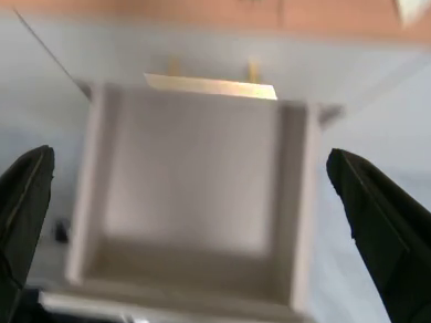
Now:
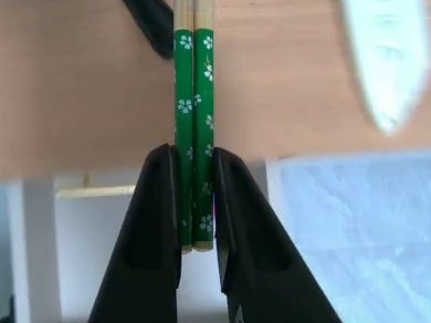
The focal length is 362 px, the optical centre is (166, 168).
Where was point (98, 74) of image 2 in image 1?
out of view
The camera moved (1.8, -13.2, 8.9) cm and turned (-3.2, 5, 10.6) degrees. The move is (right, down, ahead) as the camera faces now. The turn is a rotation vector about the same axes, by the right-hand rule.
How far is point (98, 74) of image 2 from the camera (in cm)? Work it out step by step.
In image 1: out of view, so can't triangulate
Depth by eye ≈ 20.1 cm
